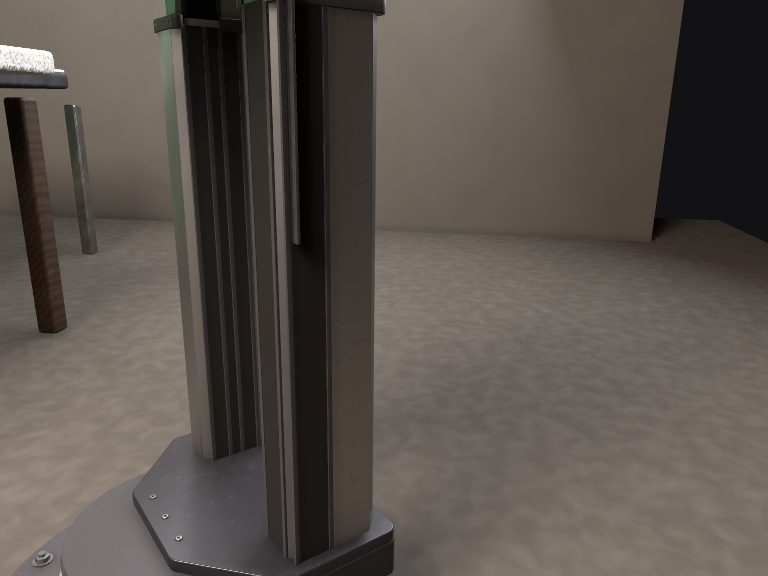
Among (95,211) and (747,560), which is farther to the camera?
(95,211)

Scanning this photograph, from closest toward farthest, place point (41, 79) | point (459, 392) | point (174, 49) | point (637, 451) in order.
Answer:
point (174, 49) → point (637, 451) → point (459, 392) → point (41, 79)

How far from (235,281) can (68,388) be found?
85.8 cm

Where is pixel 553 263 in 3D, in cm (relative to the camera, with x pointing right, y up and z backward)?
(74.4, 10.7, -270.9)

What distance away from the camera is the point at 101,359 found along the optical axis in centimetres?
162.7

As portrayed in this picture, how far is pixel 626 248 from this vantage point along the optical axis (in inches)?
119.02

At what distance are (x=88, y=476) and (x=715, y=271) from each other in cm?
248.0

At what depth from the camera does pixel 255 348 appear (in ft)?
2.91

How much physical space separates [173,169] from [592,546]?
0.83 meters

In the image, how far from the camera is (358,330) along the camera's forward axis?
0.66m

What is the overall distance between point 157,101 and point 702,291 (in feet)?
9.32

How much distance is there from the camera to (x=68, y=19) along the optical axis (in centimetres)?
331.6

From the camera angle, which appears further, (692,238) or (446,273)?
(692,238)

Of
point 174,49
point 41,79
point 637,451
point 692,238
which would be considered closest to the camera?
point 174,49

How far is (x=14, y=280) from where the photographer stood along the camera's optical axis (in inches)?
91.97

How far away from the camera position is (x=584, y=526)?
100.1 centimetres

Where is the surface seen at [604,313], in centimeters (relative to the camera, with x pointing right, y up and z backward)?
(73.3, -8.5, -205.2)

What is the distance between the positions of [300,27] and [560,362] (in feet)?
4.28

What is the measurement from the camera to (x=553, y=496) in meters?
1.08

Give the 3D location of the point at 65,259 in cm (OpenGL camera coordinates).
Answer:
(-137.2, 12.3, -265.9)

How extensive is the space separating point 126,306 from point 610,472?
1.59m

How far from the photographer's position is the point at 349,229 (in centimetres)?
62.7

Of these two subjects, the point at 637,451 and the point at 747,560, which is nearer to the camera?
the point at 747,560
